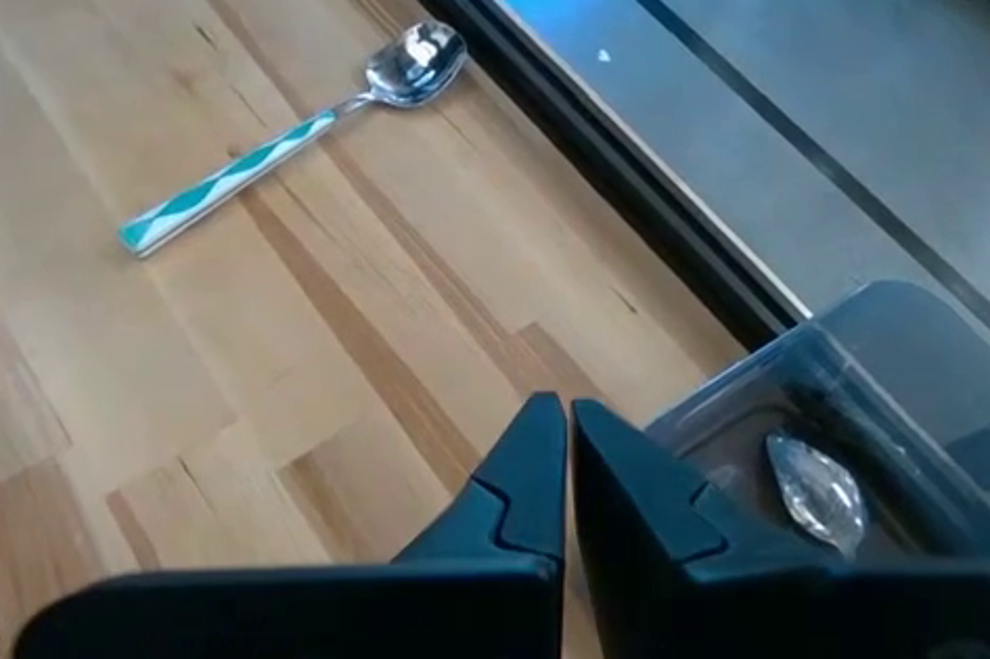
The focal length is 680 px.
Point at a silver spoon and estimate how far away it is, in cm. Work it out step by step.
Location: (413, 67)
Opposite edges: (140, 256), (459, 37)
Apparent size = √((459 − 140)² + (256 − 37)²) = 387 px
True size ≈ 17.3 cm
Depth = focal length × true size / apparent size = 680 × 17.3 / 387 = 30.4 cm
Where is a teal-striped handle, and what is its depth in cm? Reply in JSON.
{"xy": [166, 218], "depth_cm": 25.2}
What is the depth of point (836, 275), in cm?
153.8
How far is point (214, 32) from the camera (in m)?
0.316
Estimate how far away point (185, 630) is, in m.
0.034
